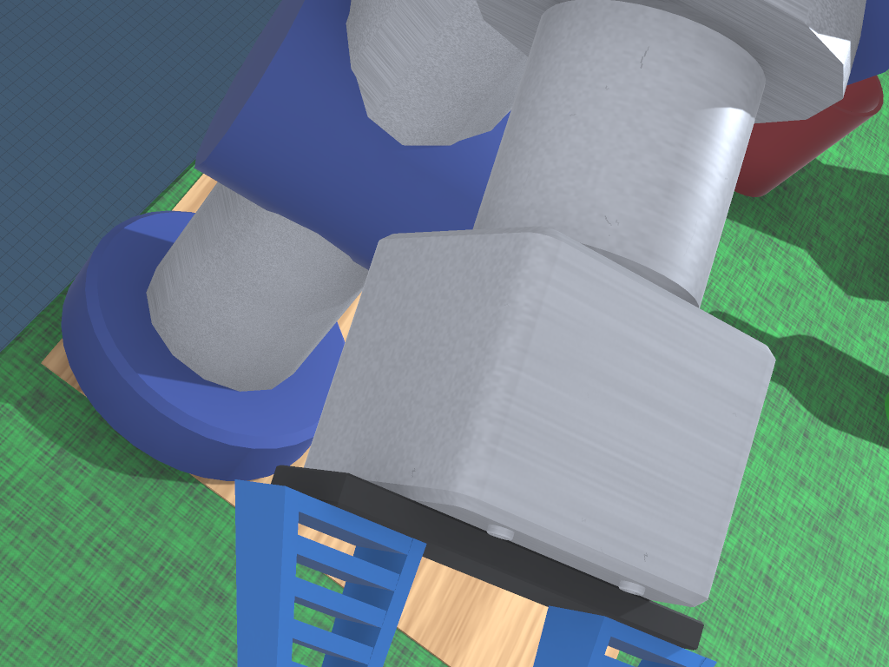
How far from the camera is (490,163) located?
80.5 centimetres

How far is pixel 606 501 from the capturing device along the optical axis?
1.211 feet

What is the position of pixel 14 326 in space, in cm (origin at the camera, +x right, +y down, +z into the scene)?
(-45.6, -0.7, 213.9)

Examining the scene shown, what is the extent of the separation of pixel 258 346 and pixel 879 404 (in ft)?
1.653

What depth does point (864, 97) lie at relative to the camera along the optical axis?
4.228 feet

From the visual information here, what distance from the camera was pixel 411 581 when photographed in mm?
367

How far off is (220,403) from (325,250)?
10.0cm

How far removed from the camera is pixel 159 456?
899 mm

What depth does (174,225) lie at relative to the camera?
95.1 centimetres

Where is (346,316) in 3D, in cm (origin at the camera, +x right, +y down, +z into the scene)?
(-5.0, -0.9, 103.1)

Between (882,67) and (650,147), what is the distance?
0.066 meters

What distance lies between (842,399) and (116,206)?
128.0 cm

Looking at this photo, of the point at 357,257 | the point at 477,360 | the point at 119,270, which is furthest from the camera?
the point at 119,270

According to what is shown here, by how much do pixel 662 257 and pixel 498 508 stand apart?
62mm

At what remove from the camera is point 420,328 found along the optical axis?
378 millimetres

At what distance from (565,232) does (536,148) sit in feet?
0.064

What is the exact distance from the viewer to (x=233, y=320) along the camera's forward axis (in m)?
0.877

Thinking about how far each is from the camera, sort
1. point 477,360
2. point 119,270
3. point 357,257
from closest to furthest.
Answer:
point 477,360 < point 357,257 < point 119,270

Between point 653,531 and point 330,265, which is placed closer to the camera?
point 653,531

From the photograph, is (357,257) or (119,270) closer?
(357,257)

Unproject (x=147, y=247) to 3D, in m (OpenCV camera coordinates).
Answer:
(-0.137, -0.040, 0.933)

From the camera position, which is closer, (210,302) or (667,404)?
(667,404)

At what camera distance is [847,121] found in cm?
124.6
